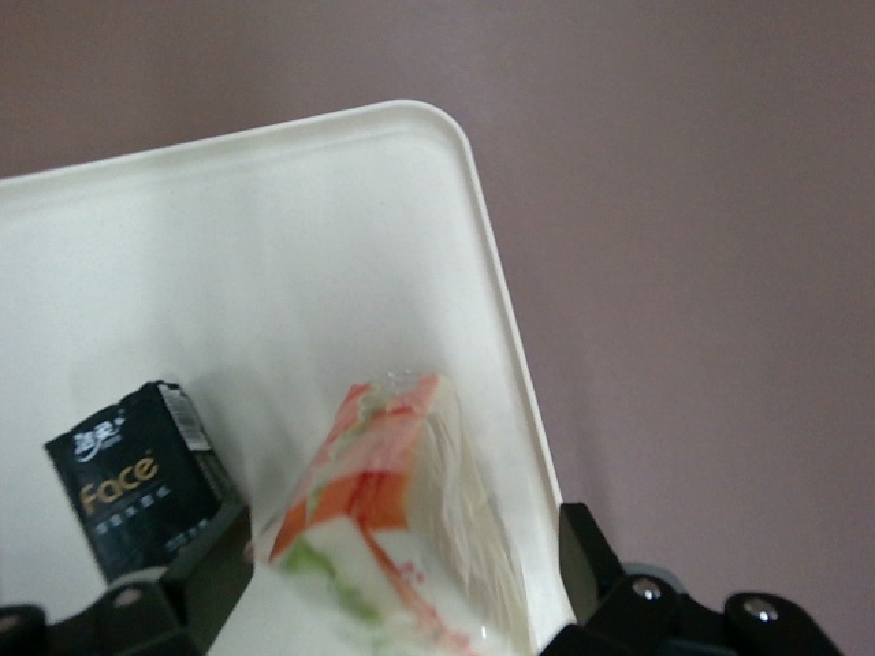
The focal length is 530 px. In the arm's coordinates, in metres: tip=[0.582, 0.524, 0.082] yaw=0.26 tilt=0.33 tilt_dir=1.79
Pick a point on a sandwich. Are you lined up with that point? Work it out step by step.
Sandwich: pixel (383, 520)
Where the gripper would land: (411, 507)
Offset right in the image ≈ -0.008 m
Offset up in the image ≈ -0.003 m
Image right, in the arm's axes = (cos(yaw), sin(yaw)) = (cos(0.26), sin(0.26)) = (0.966, 0.257)
Image up, in the arm's axes = (-sin(yaw), cos(yaw)) = (-0.257, 0.966)
Move = offset right * image right + offset up * image up = -0.008 * (0.966, 0.257) + (-0.003) * (-0.257, 0.966) = (-0.007, -0.005) m
Target = tip + move = (0.582, 0.524) + (-0.007, -0.005) = (0.575, 0.519) m
Length of the move = sqrt((-0.007)^2 + (-0.005)^2) = 0.009 m
Lined up (within 0.02 m)? 0.009 < 0.02, so yes
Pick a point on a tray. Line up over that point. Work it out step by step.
Tray: pixel (274, 272)
Where the gripper would land: (411, 507)
Offset right in the image ≈ -0.073 m
Offset up in the image ≈ 0.103 m
Image right, in the arm's axes = (cos(yaw), sin(yaw)) = (cos(0.26), sin(0.26)) = (0.966, 0.257)
Image up, in the arm's axes = (-sin(yaw), cos(yaw)) = (-0.257, 0.966)
Move = offset right * image right + offset up * image up = -0.073 * (0.966, 0.257) + 0.103 * (-0.257, 0.966) = (-0.097, 0.081) m
Target = tip + move = (0.582, 0.524) + (-0.097, 0.081) = (0.485, 0.605) m
Length of the move = sqrt((-0.097)^2 + 0.081^2) = 0.126 m
Lined up before moving (within 0.02 m)? 0.126 >= 0.02, so no
